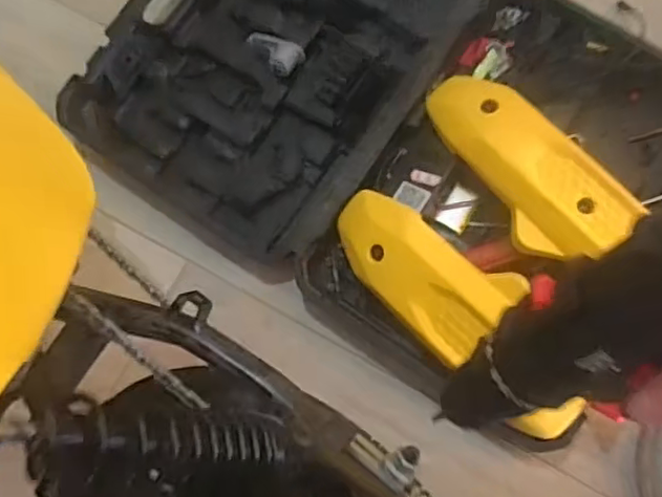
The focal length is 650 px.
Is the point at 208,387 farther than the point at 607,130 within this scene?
No

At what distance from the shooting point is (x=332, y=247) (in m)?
0.72

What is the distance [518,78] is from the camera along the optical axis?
713 mm

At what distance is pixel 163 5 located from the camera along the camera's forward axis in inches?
31.17

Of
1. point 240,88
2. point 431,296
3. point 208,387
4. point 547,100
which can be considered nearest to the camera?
point 208,387

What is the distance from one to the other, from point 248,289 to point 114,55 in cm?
31.0

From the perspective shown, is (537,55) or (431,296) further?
(537,55)

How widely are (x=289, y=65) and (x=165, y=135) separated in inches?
6.45

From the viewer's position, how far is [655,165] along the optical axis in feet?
2.18

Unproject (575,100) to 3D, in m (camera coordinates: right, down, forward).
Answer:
(0.265, -0.159, 0.688)

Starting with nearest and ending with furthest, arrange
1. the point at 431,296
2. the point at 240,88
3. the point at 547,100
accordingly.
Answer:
the point at 431,296
the point at 547,100
the point at 240,88

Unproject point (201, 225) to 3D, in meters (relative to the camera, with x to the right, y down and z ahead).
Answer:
(-0.141, -0.024, 0.757)

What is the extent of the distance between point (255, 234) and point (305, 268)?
0.281 ft

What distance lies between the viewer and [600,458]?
0.64 metres

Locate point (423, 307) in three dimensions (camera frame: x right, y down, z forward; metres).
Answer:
(0.091, 0.058, 0.621)

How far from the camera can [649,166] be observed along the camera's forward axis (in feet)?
2.19

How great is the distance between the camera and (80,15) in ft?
2.79

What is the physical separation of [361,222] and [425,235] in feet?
0.22

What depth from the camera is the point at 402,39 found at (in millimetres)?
730

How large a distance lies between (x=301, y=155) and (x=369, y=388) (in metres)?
0.27

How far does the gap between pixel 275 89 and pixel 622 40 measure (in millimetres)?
381

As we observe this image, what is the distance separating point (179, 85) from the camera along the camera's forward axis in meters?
0.79
